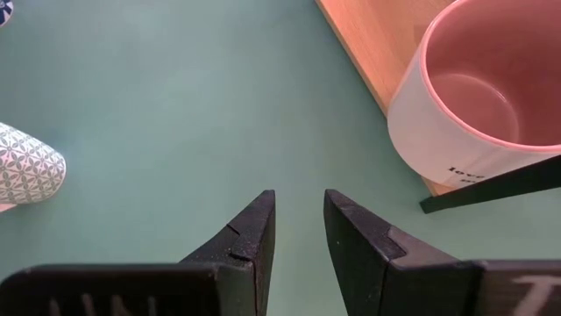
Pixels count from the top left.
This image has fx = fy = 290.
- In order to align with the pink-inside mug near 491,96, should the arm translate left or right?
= right
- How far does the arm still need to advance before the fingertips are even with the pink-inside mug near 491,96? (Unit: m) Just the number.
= 0.122
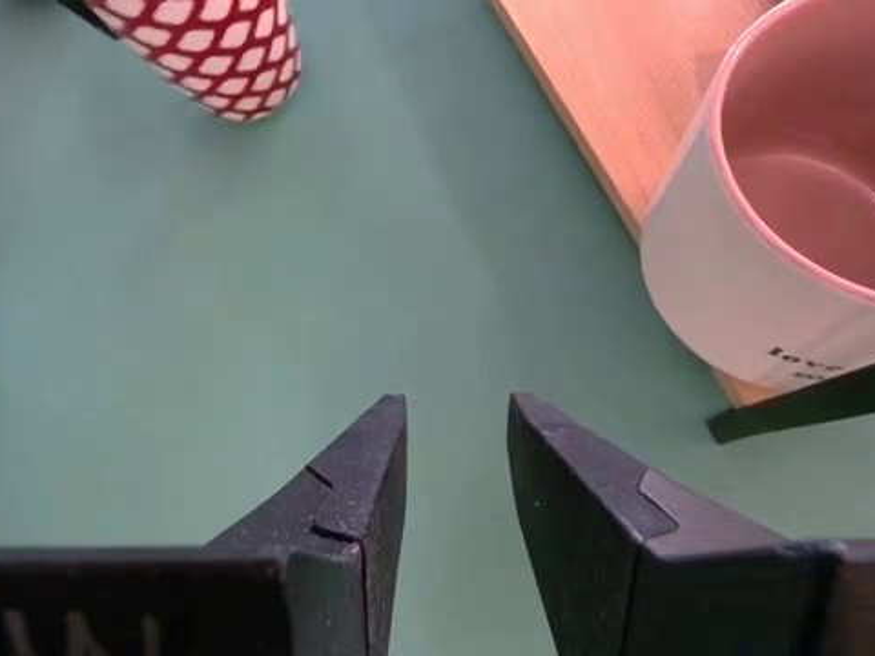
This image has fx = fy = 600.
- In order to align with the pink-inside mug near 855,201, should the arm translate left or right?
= right
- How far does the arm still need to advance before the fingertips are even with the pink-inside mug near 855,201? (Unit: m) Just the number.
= 0.122
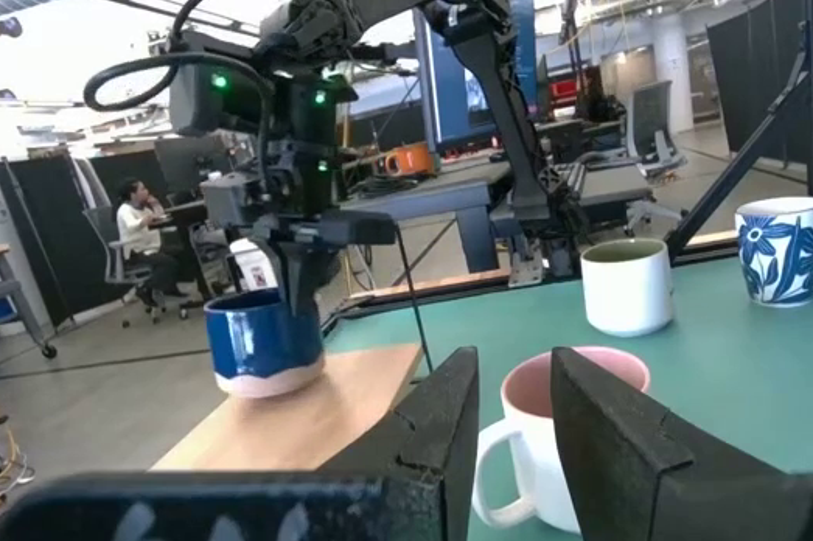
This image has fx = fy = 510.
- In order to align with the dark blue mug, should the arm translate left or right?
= left
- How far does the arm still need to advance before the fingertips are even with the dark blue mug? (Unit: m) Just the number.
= 0.339
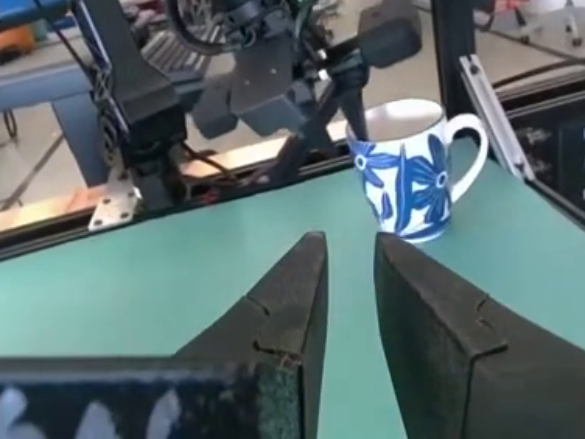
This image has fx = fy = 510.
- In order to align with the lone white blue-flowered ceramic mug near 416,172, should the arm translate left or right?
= right
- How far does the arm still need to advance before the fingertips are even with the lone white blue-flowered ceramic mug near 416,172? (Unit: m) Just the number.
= 0.278
